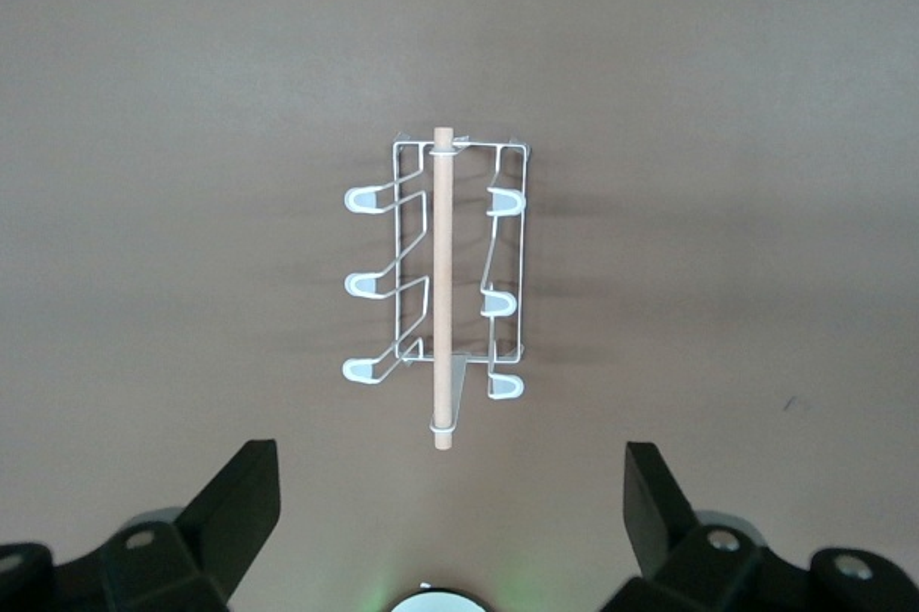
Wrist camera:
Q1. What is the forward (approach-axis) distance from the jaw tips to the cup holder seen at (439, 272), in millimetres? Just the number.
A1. 269

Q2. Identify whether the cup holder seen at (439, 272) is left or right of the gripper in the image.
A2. left

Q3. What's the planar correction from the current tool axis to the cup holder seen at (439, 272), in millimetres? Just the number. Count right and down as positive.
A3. -26, -26

